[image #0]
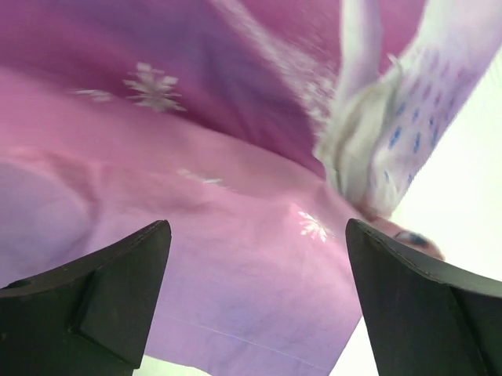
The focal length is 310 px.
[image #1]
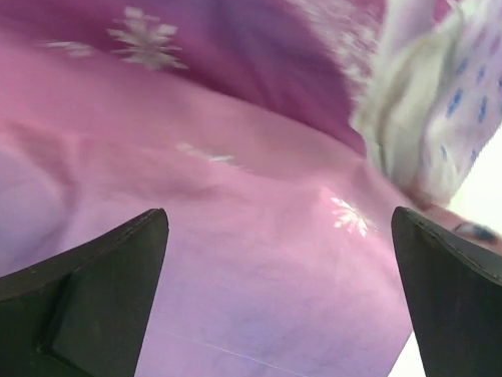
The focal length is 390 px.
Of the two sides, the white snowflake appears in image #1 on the left.
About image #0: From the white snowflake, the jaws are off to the right as seen in the photo.
